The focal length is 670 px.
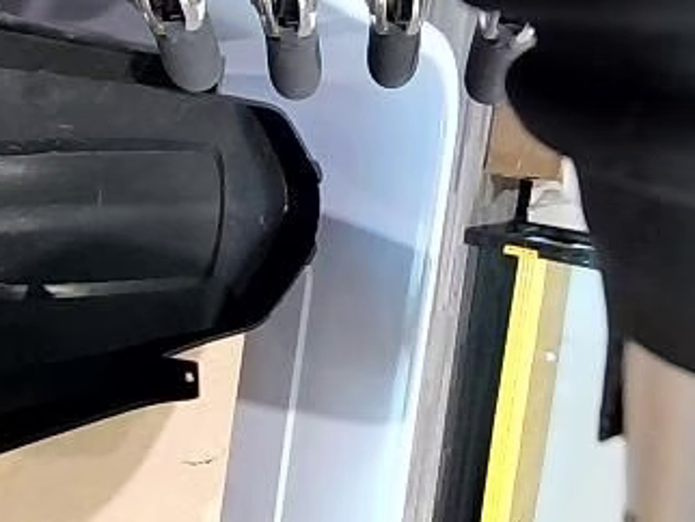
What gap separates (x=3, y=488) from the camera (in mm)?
263

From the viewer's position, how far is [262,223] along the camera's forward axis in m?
0.37

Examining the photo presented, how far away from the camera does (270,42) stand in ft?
0.57

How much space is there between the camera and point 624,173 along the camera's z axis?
0.193ft

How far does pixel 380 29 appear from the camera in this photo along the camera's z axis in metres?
0.17

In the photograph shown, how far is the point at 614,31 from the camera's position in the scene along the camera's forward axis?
55 mm

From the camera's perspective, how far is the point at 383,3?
0.522ft

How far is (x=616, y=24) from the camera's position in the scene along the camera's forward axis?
5.4 cm

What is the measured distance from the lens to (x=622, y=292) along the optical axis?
0.07 m
